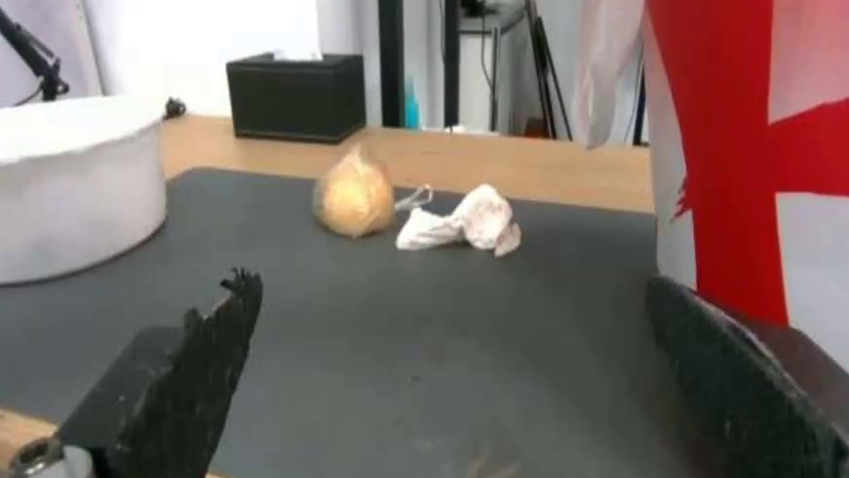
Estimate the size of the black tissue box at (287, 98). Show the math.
Actual size: about 22.5 cm
Opposite edges: (230, 98), (364, 98)
Apparent size = 364 - 230 = 134 px
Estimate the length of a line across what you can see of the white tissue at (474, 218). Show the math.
Actual size: about 10.1 cm
Opposite edges: (410, 214), (512, 221)
Apparent size = sqrt((512 - 410)^2 + (221 - 214)^2) = 102 px
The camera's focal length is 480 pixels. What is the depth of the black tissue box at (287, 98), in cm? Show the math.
Distance from the camera = focal length * actual size / apparent size = 480 * 22.5 / 134 = 80.6 cm
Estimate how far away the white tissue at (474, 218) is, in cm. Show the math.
Distance from the camera = focal length * actual size / apparent size = 480 * 10.1 / 102 = 47.5 cm
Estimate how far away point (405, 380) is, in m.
0.33
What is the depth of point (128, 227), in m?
0.47
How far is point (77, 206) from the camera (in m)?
0.42
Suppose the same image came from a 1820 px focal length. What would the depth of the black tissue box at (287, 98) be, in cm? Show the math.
Distance from the camera = focal length * actual size / apparent size = 1820 * 22.5 / 134 = 305.6 cm
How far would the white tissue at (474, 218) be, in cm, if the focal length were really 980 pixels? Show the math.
Distance from the camera = focal length * actual size / apparent size = 980 * 10.1 / 102 = 97.0 cm
